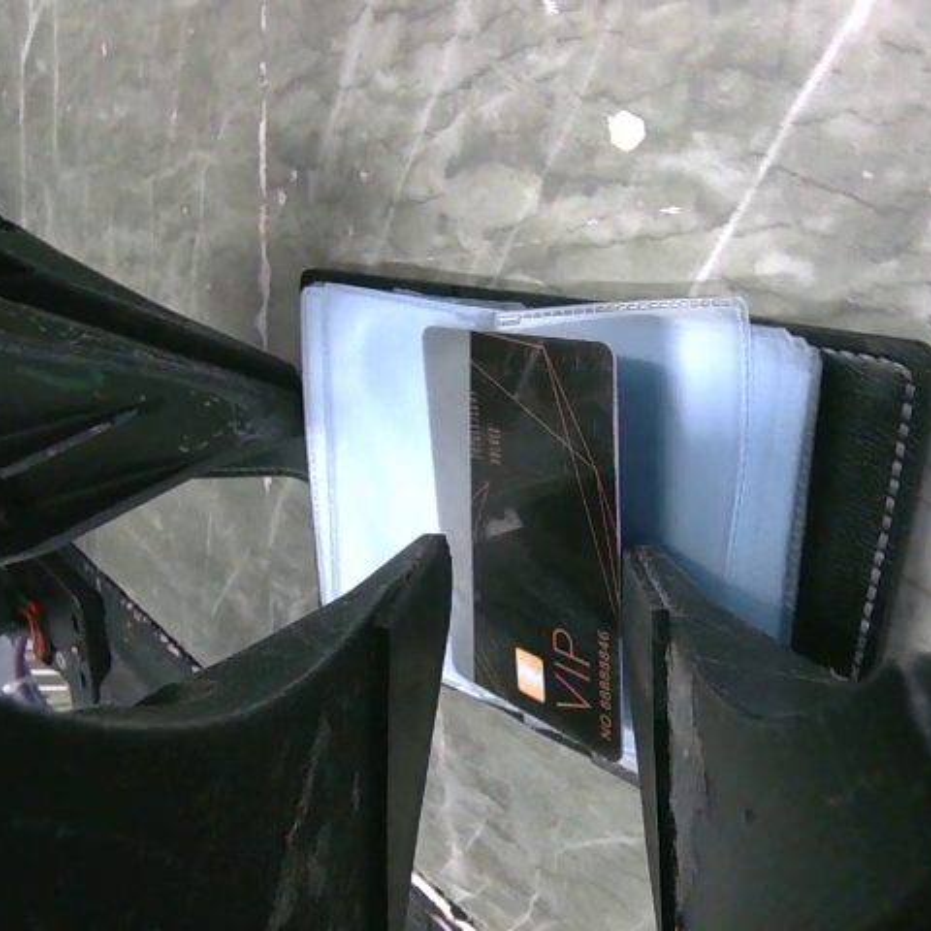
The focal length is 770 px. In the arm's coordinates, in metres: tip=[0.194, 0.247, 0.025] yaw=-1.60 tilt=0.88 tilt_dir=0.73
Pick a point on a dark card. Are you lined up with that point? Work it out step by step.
Dark card: pixel (540, 392)
Where the gripper would land if lowered straight down: (555, 543)
Offset right in the picture ≈ -0.004 m
Offset up in the picture ≈ 0.029 m
Picture right, in the arm's axes = (cos(yaw), sin(yaw)) = (cos(-1.60), sin(-1.60)) = (-0.029, -1.000)
Picture up, in the arm's axes = (-sin(yaw), cos(yaw)) = (1.000, -0.029)
Move = offset right · picture right + offset up · picture up = -0.004 · (-0.029, -1.000) + 0.029 · (1.000, -0.029) = (0.029, 0.003) m
New position = tip + move = (0.194, 0.247) + (0.029, 0.003) = (0.223, 0.250) m
Distance to move = √(0.029² + 0.003²) = 0.029 m
Lined up (within 0.02 m)? 0.029 ≥ 0.02, so no
